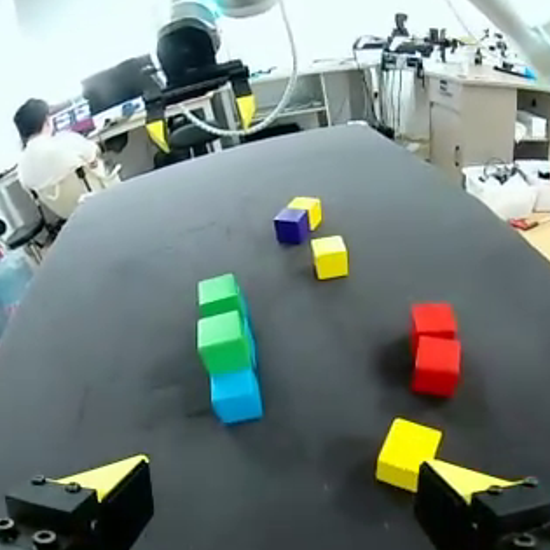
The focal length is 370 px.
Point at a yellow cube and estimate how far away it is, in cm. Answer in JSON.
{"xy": [411, 444], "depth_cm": 19.6}
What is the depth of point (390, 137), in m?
2.391
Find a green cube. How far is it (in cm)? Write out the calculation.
Position in the image: (220, 334)
Edge pixels: (217, 314), (228, 371)
Apparent span = sqrt((228 - 217)^2 + (371 - 314)^2) = 58 px
Physical span: about 4.0 cm
Distance = focal length * physical span / apparent span = 370 * 4.0 / 58 = 25.5 cm
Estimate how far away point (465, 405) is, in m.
0.237
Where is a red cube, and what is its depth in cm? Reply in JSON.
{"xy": [437, 355], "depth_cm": 23.8}
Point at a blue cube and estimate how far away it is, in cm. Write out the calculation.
Position in the image: (236, 395)
Edge pixels: (211, 401), (259, 393)
Apparent span = sqrt((259 - 211)^2 + (401 - 393)^2) = 49 px
Physical span: about 3.3 cm
Distance = focal length * physical span / apparent span = 370 * 3.3 / 49 = 24.9 cm
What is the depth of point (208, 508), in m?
0.217
